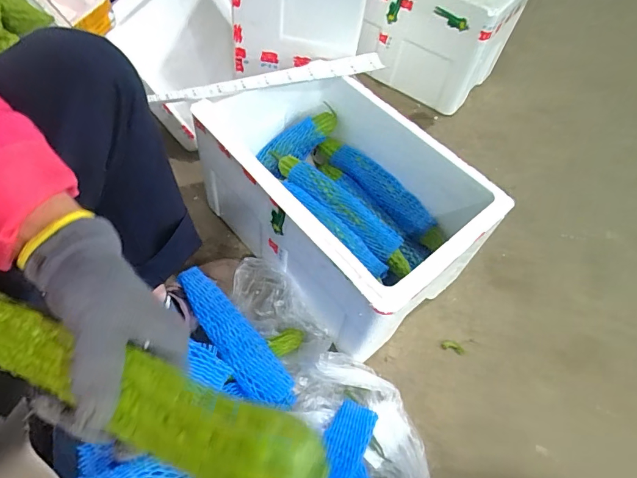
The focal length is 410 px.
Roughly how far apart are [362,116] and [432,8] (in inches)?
16.77

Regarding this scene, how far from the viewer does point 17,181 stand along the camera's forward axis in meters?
0.276

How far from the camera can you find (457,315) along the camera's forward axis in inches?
29.65

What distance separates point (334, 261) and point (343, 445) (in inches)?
10.50

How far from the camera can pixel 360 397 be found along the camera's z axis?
2.111ft

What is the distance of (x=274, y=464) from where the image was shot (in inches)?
6.19

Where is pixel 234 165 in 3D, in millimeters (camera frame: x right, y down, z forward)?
(-125, -110, 613)

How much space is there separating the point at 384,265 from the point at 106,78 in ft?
1.466

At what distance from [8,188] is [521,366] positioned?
2.486ft

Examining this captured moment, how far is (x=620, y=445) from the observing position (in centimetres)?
64.9

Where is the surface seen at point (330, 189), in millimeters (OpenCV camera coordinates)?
(20, -85, 706)

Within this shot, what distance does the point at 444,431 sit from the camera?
0.649m

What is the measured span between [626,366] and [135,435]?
84.1 cm

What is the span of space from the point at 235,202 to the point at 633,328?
0.782m

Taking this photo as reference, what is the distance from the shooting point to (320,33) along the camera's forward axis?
75.9 cm

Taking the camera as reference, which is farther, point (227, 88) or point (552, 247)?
point (552, 247)

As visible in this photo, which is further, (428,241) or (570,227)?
(570,227)

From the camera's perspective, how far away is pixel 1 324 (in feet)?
0.912

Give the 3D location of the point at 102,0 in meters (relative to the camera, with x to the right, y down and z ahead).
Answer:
(-0.343, -0.378, 0.652)

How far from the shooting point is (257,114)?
0.717 m

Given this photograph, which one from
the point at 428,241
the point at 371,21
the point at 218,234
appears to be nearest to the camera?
the point at 428,241

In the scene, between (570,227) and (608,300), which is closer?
(608,300)

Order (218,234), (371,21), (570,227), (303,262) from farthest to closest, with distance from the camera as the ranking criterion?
(371,21) → (570,227) → (218,234) → (303,262)
